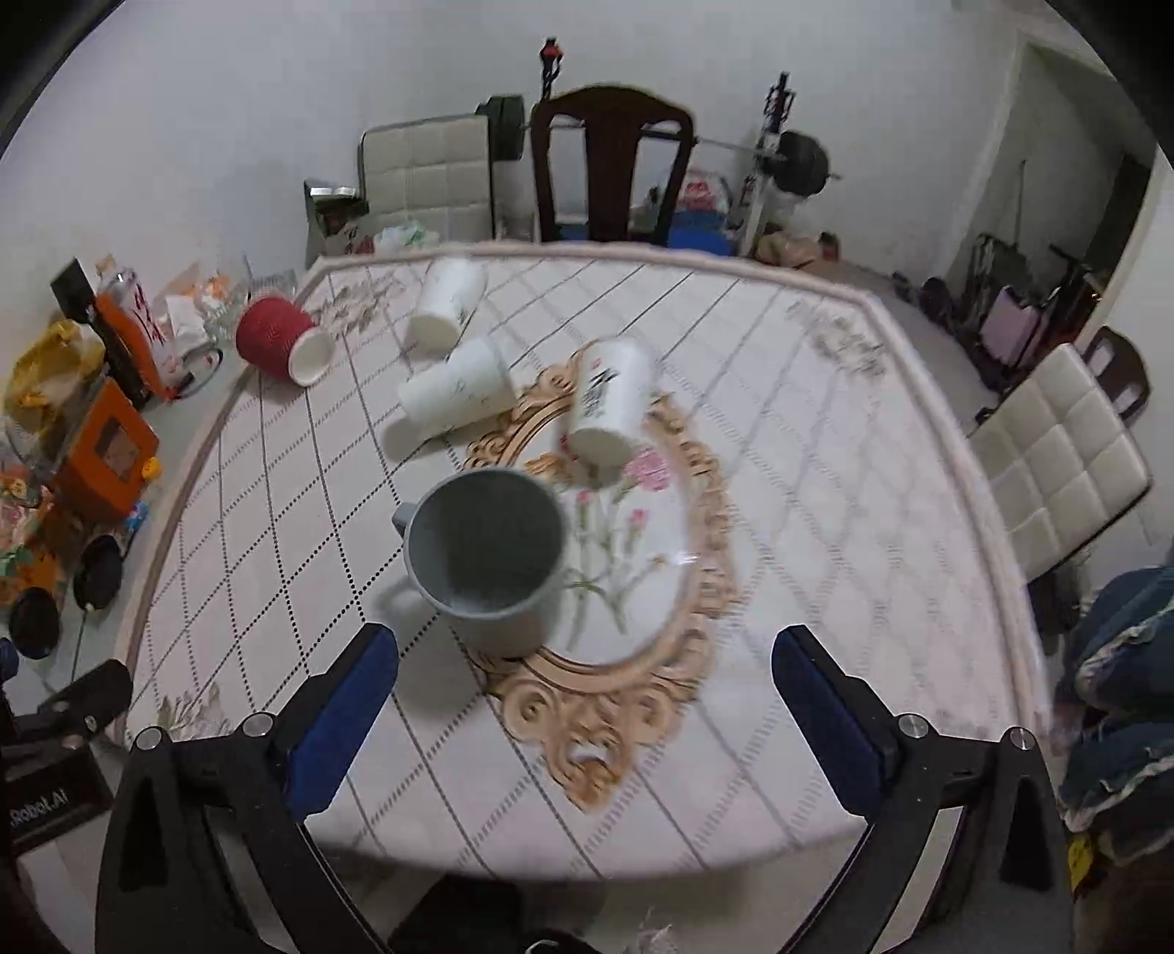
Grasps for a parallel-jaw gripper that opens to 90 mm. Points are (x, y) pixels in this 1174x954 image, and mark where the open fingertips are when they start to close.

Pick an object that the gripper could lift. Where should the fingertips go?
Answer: [[561, 391], [661, 413]]

